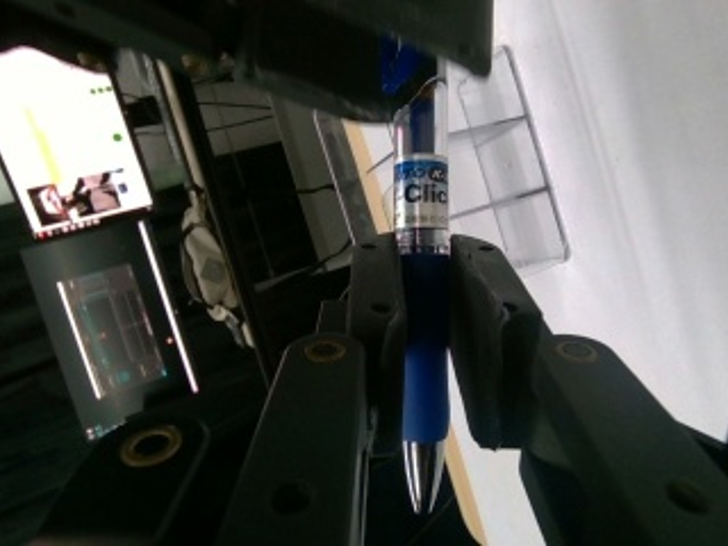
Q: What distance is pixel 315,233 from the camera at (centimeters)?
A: about 172.9 centimetres
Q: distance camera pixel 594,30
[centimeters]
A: about 21.7 centimetres
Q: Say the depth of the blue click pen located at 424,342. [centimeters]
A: about 9.9 centimetres
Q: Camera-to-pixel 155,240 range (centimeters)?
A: about 141.9 centimetres
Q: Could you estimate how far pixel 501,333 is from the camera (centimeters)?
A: about 7.6 centimetres
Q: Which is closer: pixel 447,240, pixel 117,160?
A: pixel 447,240
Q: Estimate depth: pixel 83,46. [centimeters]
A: about 10.5 centimetres
